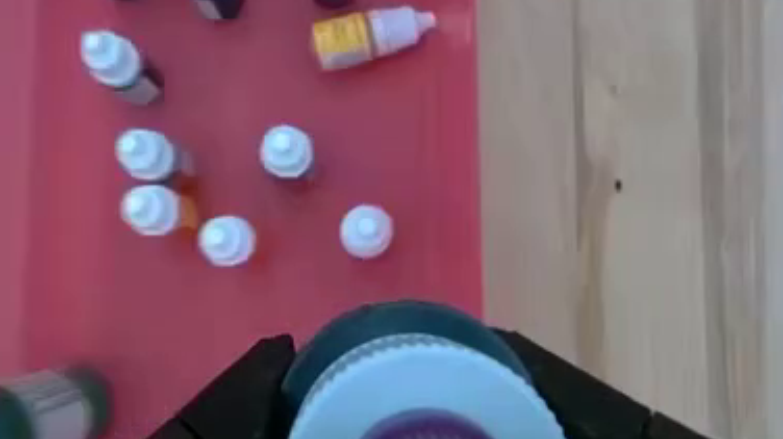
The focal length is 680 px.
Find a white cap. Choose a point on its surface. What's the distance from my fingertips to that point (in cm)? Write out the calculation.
Where the fingertips would meet: pixel (382, 351), depth ≈ 11.0 cm
White cap: pixel (367, 223), depth ≈ 21.8 cm
Forward = object depth - fingertip depth = 21.8 - 11.0 = 10.8 cm
Right of the fingertips ≈ 0.5 cm
Down from the fingertips ≈ -2.2 cm
Distance = √(forward² + right² + down²) = √(10.8² + 0.5² + (-2.2)²) = 11.0 cm
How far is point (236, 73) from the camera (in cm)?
27.0
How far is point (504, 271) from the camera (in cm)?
25.8
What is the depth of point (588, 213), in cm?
25.8
